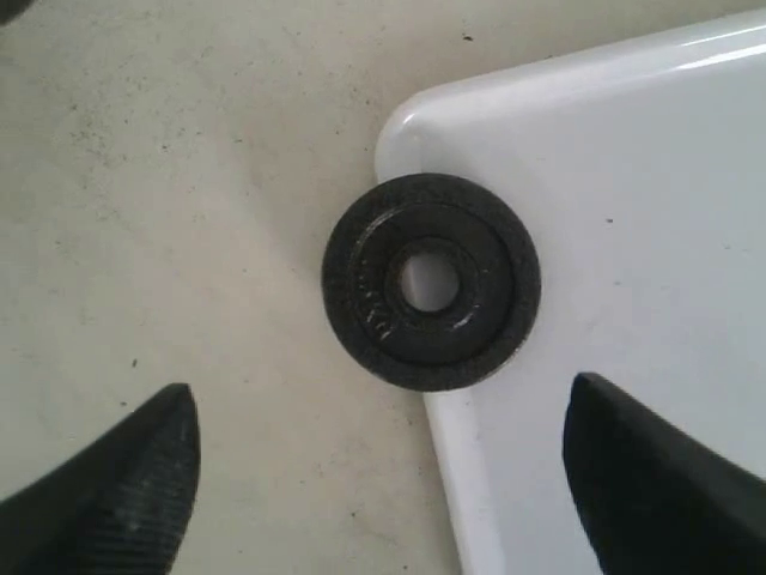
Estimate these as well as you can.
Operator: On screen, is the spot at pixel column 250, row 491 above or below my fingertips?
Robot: below
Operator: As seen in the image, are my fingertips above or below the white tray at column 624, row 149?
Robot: below
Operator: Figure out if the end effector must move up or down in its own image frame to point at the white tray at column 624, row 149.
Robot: up
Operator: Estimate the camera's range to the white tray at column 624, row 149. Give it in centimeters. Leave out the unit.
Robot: 24.7
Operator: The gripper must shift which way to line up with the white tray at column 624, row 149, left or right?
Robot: right
